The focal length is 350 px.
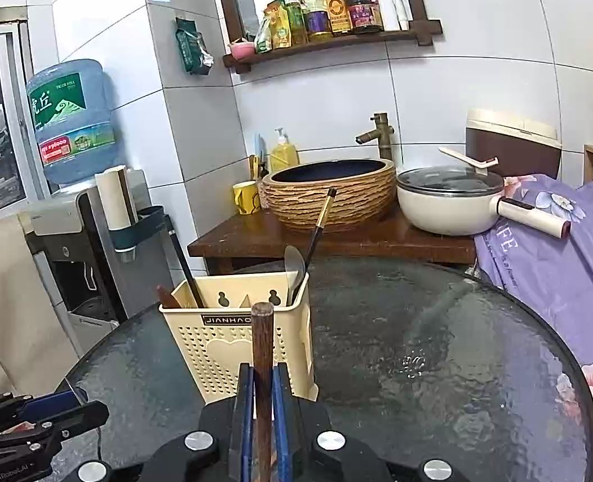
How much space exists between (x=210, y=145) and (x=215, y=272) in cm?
43.4

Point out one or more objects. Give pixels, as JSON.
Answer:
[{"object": "brown wooden chopstick", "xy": [262, 348]}]

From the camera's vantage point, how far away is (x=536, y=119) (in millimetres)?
913

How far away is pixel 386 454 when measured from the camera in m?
0.291

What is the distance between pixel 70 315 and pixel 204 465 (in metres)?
1.264

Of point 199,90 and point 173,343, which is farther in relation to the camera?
point 199,90

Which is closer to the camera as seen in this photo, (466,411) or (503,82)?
(466,411)

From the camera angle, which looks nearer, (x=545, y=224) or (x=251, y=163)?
(x=545, y=224)

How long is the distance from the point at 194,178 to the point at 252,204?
0.245m

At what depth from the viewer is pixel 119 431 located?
349 millimetres

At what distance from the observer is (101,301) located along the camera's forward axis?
3.300 ft

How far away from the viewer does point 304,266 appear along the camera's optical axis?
33.5cm

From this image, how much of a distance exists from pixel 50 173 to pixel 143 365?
0.775 metres

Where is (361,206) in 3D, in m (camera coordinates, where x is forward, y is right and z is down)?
(0.866, 0.163, -0.090)

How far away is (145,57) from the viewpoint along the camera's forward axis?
88.0 cm

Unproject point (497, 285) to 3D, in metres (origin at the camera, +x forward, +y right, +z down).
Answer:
(0.662, 0.441, 0.083)

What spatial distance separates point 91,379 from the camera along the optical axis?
453 millimetres

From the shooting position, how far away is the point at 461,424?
30.6 centimetres
